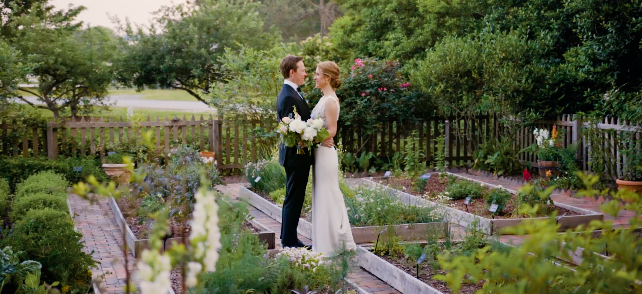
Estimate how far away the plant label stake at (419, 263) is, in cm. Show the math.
Edge pixels: (425, 253), (416, 277)
Physical size ≈ 18.8 cm
Size in pixels = √((425 − 416)² + (277 − 253)²) = 26 px
Focal length ≈ 610 px
Distance = focal length × physical size ÷ size in pixels = 610 × 18.8 ÷ 26 = 441.1 cm
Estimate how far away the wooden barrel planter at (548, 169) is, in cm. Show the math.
Edge pixels: (537, 162), (558, 162)
Physical size ≈ 34.3 cm
Size in pixels = 558 − 537 = 21 px
Distance = focal length × physical size ÷ size in pixels = 610 × 34.3 ÷ 21 = 996.3 cm
